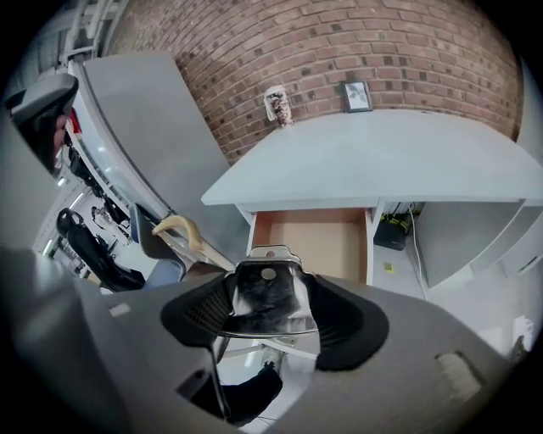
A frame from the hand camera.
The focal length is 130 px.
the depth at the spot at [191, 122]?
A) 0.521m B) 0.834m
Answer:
A)
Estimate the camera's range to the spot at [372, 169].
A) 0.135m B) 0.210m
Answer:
A)
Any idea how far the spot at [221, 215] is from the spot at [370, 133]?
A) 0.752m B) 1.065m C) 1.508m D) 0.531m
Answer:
A)
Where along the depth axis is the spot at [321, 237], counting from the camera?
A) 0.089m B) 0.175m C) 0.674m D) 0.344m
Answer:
D)
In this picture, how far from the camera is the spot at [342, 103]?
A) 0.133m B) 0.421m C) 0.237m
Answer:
B)
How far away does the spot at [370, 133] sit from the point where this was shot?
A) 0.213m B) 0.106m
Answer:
A)
